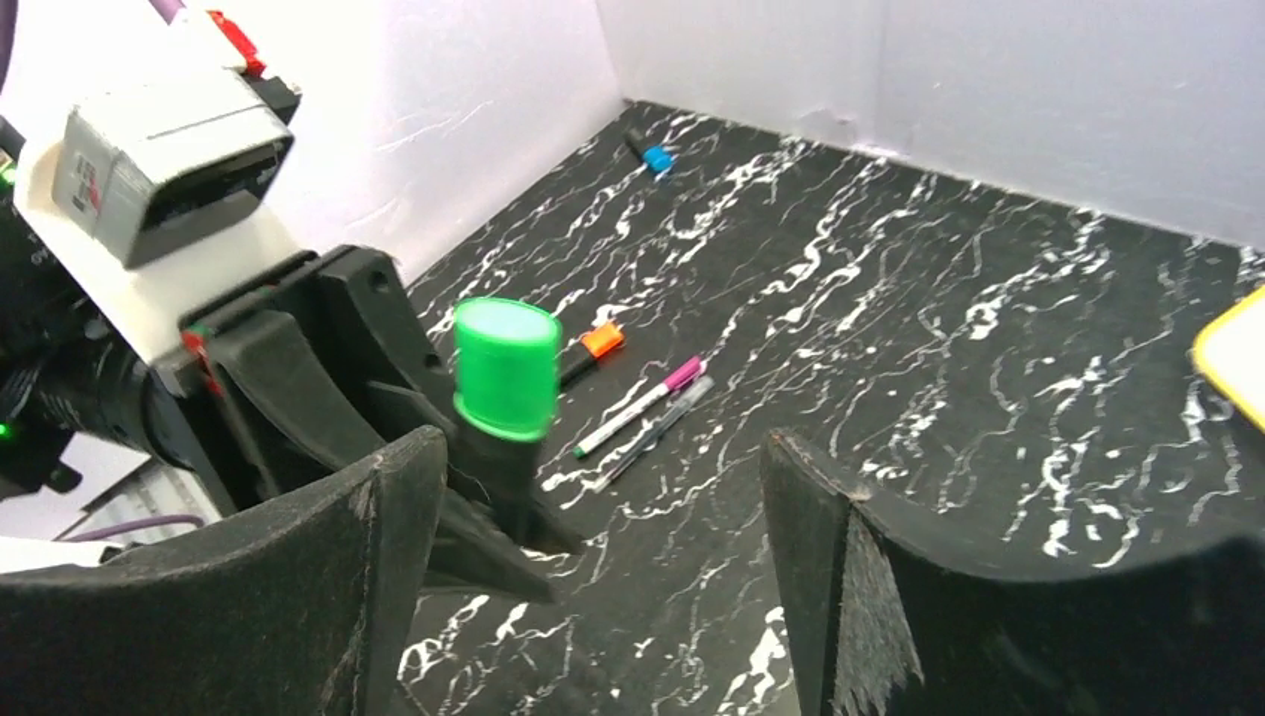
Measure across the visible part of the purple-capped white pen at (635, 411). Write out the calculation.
Physical span ~ 13.9 cm
Endpoints: (576, 456), (700, 363)
Span in the image = sqrt((700 - 576)**2 + (456 - 363)**2) = 155 px
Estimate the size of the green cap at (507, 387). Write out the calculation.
Physical span ~ 3.8 cm
Endpoints: (507, 300), (507, 439)
Span in the image = 439 - 300 = 139 px
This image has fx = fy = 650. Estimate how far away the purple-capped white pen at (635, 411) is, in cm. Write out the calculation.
Distance = focal length * physical span / span in the image = 650 * 13.9 / 155 = 58.3 cm
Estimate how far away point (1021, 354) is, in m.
0.529
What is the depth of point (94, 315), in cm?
20.9
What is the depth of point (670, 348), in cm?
62.0
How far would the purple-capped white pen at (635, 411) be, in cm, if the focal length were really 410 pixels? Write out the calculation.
Distance = focal length * physical span / span in the image = 410 * 13.9 / 155 = 36.8 cm
